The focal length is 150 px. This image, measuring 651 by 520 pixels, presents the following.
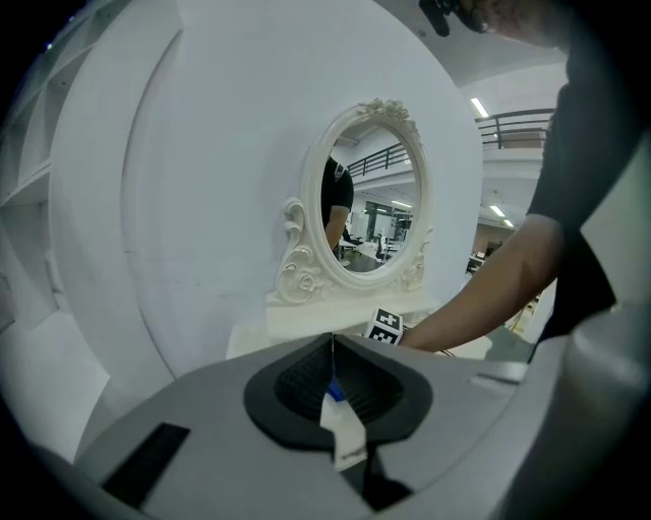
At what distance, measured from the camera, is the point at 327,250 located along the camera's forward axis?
18.39 inches

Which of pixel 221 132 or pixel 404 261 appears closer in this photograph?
pixel 221 132

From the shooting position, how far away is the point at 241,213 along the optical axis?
389 millimetres

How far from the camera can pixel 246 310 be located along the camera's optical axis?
467 mm

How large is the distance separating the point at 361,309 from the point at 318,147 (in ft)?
1.763

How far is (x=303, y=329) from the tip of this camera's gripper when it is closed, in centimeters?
32.6

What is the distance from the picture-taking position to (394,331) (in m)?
0.269

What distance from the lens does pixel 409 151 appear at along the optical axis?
0.512m

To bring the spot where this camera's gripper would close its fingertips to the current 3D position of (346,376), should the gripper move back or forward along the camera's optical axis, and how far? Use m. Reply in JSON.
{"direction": "back", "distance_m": 0.023}

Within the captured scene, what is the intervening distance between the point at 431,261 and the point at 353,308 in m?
0.536

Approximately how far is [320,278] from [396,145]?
0.599 m

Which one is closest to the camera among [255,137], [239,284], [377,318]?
[377,318]

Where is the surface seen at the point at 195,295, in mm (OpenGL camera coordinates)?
(-422, -115, -394)

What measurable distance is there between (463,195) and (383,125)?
2.331 ft

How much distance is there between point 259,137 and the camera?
1.116 ft

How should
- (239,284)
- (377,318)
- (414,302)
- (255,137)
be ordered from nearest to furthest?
(377,318) → (255,137) → (239,284) → (414,302)

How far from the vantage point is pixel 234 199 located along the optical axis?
371mm

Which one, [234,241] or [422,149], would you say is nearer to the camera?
[234,241]

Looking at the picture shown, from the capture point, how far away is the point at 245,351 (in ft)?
1.238

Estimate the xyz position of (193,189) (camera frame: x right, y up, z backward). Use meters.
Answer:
(-0.370, 0.193, -0.321)

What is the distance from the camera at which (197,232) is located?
357mm

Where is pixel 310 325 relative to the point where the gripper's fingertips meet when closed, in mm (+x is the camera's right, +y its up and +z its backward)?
(-58, -137, -306)

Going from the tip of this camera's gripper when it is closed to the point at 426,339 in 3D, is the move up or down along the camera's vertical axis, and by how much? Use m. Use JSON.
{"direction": "down", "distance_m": 0.106}

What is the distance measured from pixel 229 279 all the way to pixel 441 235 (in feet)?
3.239

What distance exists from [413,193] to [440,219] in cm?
23.4

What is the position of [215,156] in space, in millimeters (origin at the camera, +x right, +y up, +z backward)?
(-309, 280, -317)

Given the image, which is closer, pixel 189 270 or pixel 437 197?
pixel 189 270
